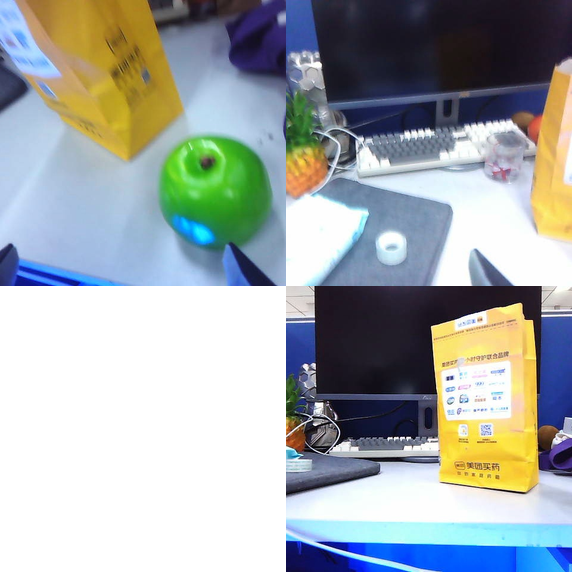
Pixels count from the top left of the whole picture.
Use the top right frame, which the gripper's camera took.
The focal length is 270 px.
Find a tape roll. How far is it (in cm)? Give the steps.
Location: (392, 248)
Edges: (391, 231), (391, 265)
Apparent size = 265 - 231 = 34 px
True size ~ 5.0 cm
Depth = focal length * true size / apparent size = 270 * 5.0 / 34 = 39.7 cm
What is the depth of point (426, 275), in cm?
36.6
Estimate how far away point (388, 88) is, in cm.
58.8
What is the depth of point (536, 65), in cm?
61.6
